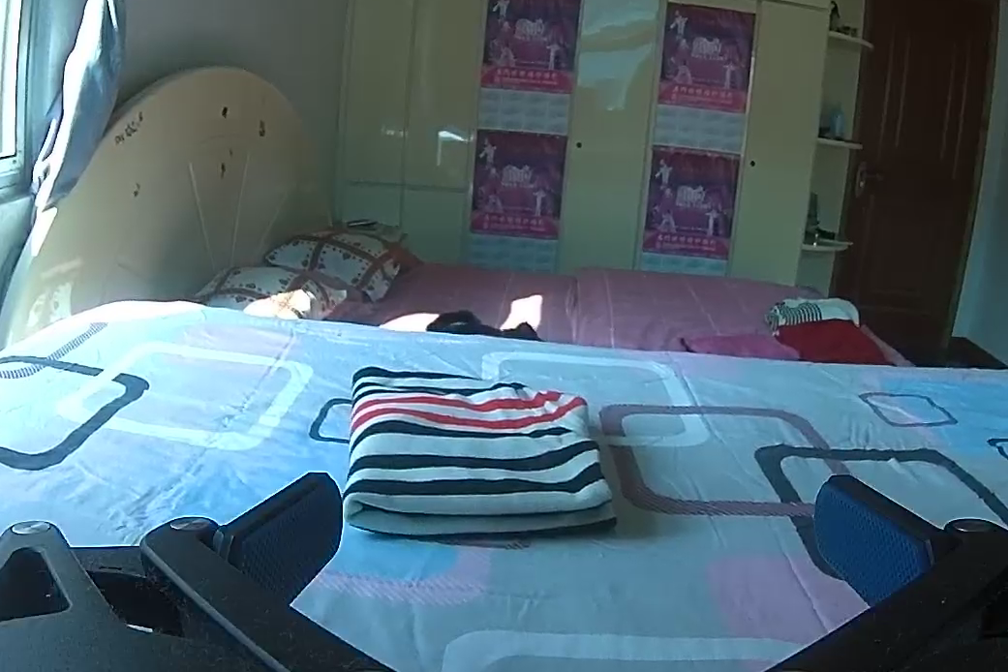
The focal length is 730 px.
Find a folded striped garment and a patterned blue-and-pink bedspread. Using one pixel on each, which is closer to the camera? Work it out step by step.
Folded striped garment: at (475, 451), depth ≈ 58.2 cm
Patterned blue-and-pink bedspread: at (98, 393), depth ≈ 66.0 cm
Comparison: 58.2 < 66.0
Closer: folded striped garment
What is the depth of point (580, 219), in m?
3.116
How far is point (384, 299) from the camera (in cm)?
217.3
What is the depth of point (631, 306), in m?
2.133
